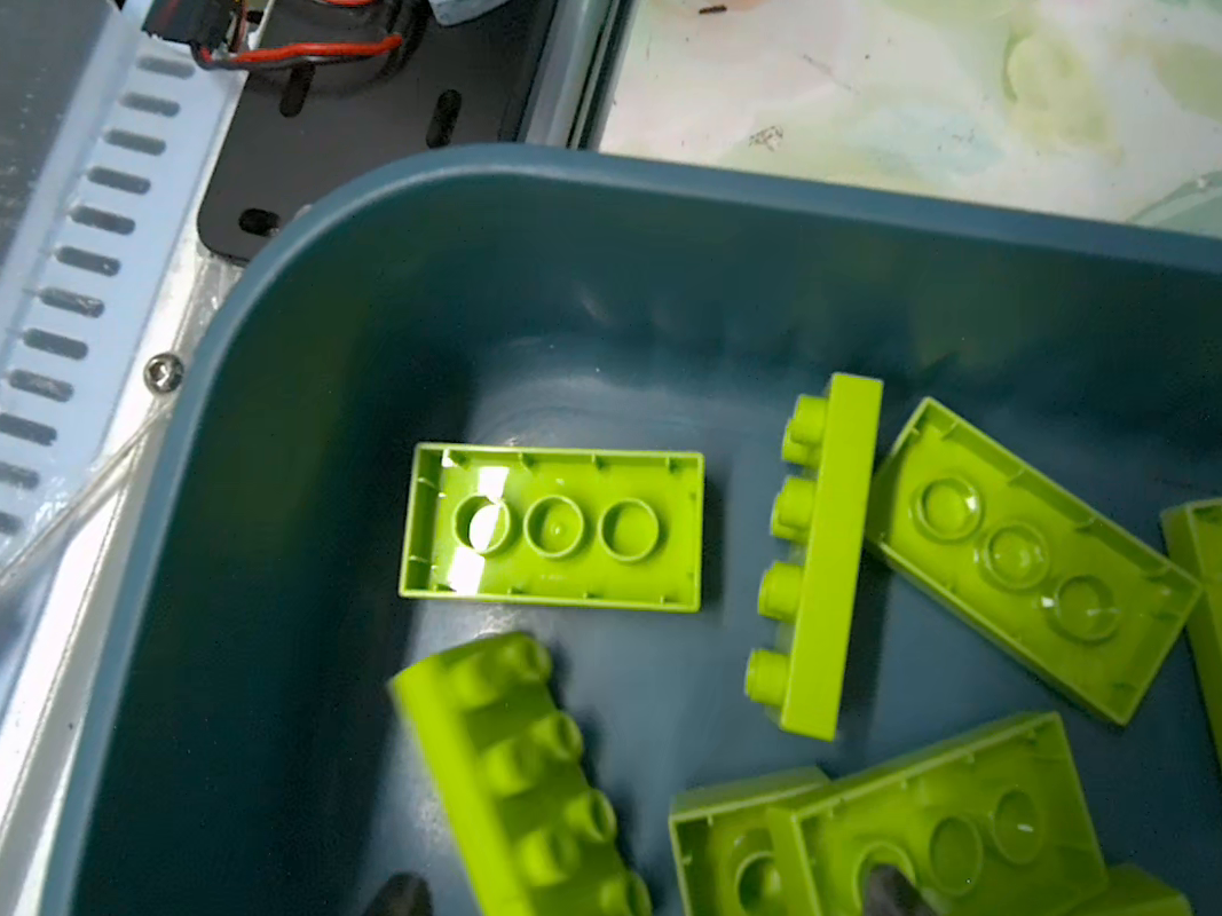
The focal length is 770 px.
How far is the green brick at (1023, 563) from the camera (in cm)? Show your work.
Actual size ~ 3.3 cm
Edge pixels: (978, 629), (1070, 495)
Size in the image = sqrt((1070 - 978)**2 + (629 - 495)**2) = 163 px
Depth = focal length * actual size / size in the image = 770 * 3.3 / 163 = 15.6 cm
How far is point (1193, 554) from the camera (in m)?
0.158
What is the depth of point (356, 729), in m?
0.172
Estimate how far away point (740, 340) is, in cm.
16.7
